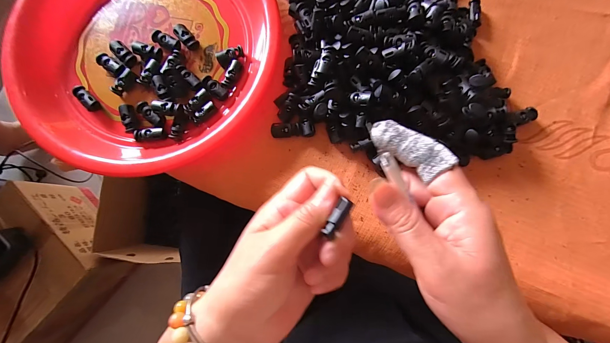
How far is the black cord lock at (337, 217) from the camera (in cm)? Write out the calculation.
Endpoints: (348, 199), (326, 237)
Real size ≈ 2.8 cm
Size in the image = √((348 - 326)² + (237 - 199)²) = 44 px
Focal length ≈ 270 px
Distance from the camera = focal length · real size / size in the image = 270 · 2.8 / 44 = 17.2 cm
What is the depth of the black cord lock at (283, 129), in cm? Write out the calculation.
Endpoints: (270, 130), (300, 130)
Real size ≈ 2.8 cm
Size in the image = 300 - 270 = 30 px
Distance from the camera = focal length · real size / size in the image = 270 · 2.8 / 30 = 25.2 cm
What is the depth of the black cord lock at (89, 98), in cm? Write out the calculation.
Endpoints: (74, 86), (98, 110)
Real size ≈ 3.3 cm
Size in the image = √((98 - 74)² + (110 - 86)²) = 34 px
Distance from the camera = focal length · real size / size in the image = 270 · 3.3 / 34 = 26.2 cm
